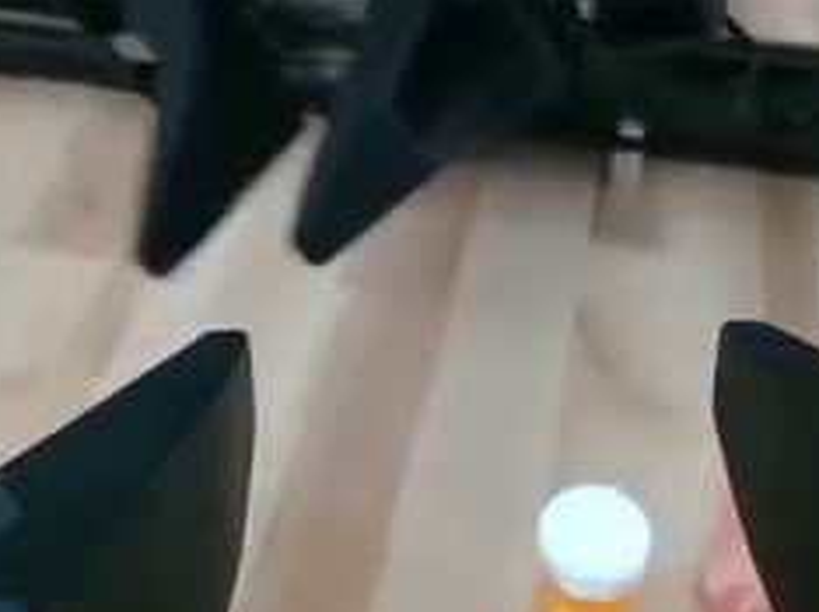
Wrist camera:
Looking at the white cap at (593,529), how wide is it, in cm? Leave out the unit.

2.5

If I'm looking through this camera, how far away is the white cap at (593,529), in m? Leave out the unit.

0.268

